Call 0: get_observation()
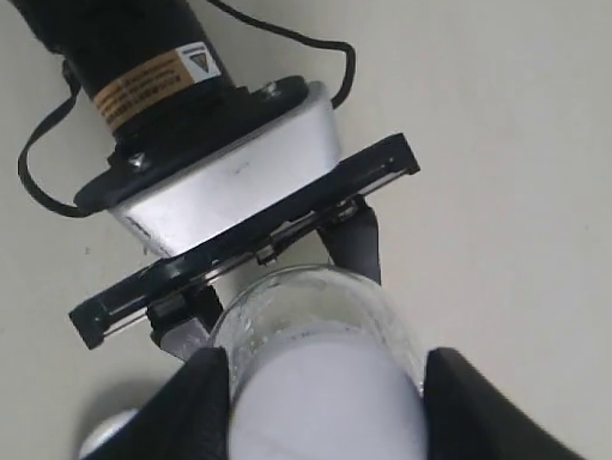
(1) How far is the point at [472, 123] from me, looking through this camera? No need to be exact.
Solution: ~35 cm.
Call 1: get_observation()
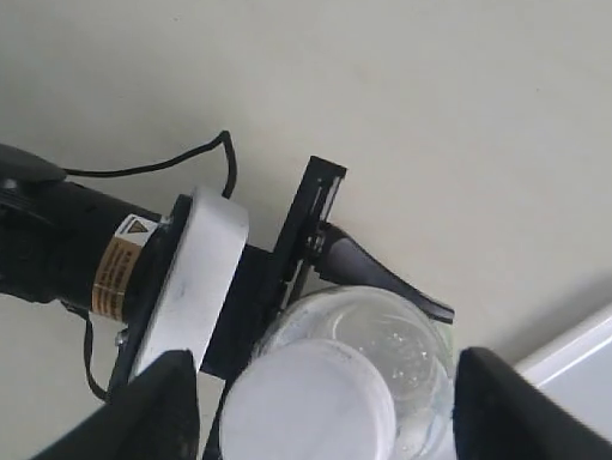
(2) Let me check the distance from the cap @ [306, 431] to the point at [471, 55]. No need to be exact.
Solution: ~30 cm.
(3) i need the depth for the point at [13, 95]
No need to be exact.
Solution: ~43 cm.
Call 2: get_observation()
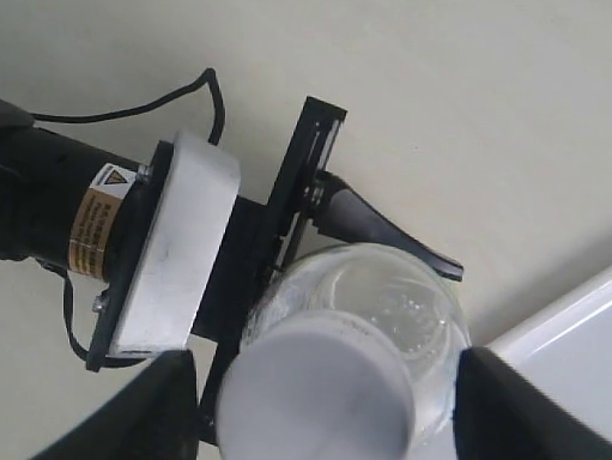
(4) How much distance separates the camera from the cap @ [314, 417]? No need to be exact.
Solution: ~11 cm.
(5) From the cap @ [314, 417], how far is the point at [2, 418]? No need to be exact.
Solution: ~35 cm.
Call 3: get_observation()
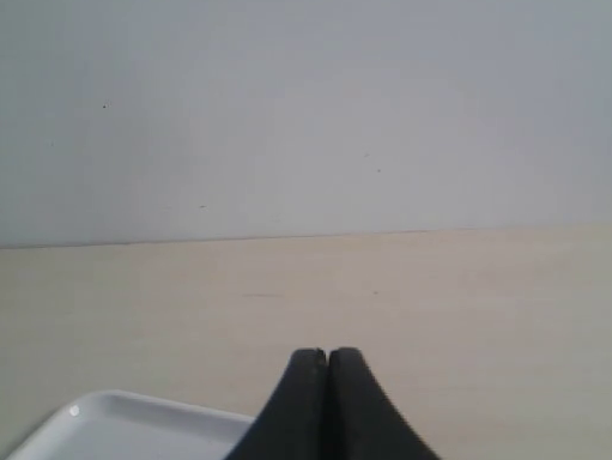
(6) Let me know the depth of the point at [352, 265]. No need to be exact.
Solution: ~65 cm.
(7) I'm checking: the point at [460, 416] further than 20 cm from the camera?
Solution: Yes.
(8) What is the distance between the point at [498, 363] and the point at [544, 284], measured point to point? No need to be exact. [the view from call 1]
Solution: ~26 cm.
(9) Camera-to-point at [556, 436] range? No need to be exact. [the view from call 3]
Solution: ~41 cm.
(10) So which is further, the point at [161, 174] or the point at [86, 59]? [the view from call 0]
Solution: The point at [86, 59].
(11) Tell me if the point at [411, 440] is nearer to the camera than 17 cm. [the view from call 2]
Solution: Yes.
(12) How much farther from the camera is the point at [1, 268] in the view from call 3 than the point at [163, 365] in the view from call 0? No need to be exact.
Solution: 34 cm.
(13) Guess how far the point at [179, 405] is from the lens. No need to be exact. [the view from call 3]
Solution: ~43 cm.
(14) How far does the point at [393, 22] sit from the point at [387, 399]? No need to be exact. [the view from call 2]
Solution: ~28 cm.
